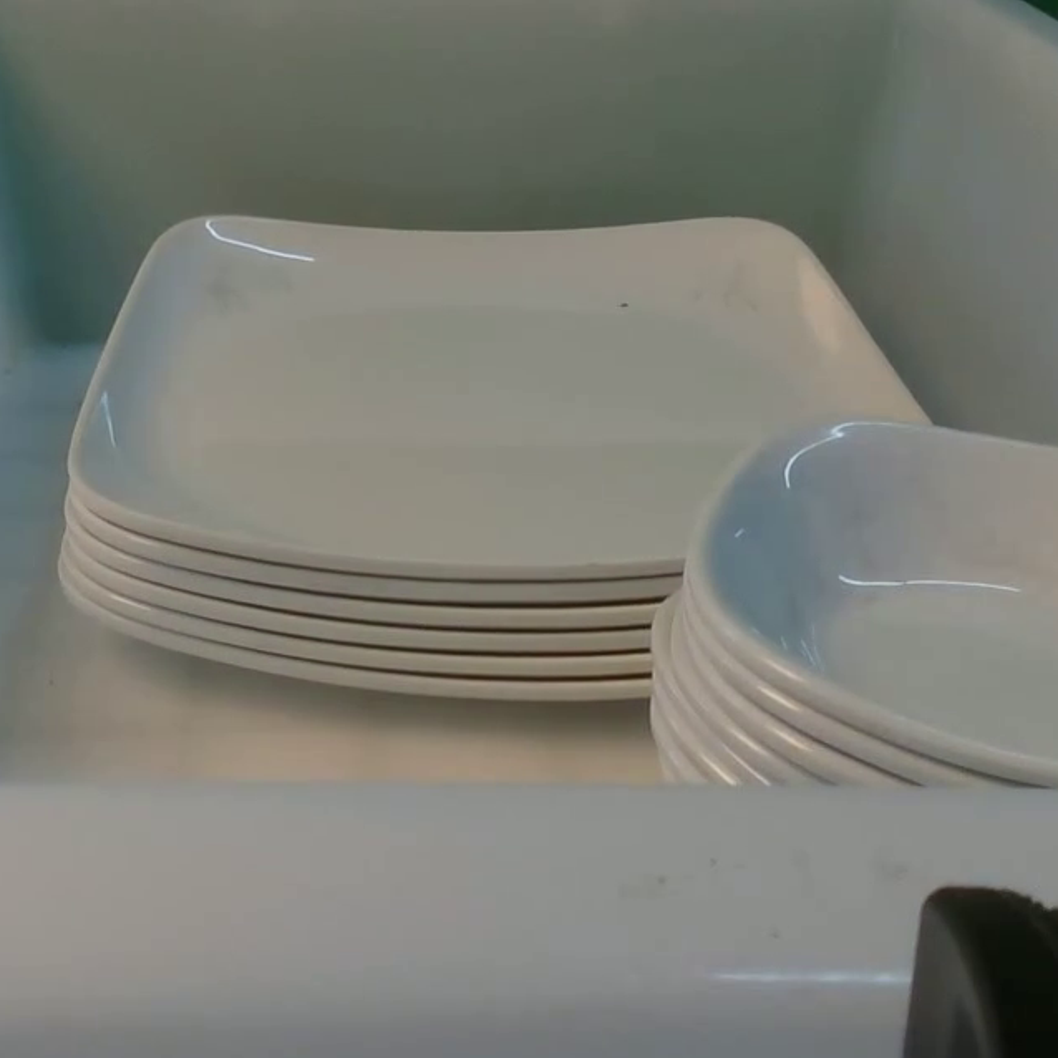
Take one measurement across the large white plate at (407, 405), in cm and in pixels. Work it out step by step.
Actual size ≈ 23.3 cm
Opposite edges: (87, 397), (913, 400)
Size in the image = √((913 − 87)² + (400 − 397)²) = 826 px
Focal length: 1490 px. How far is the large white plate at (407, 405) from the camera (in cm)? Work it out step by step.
Depth = focal length × actual size ÷ size in the image = 1490 × 23.3 ÷ 826 = 42.0 cm
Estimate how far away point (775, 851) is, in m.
0.16
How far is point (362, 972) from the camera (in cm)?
14.9
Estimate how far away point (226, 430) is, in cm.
44.6
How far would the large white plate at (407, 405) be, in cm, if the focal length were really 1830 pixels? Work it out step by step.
Depth = focal length × actual size ÷ size in the image = 1830 × 23.3 ÷ 826 = 51.6 cm
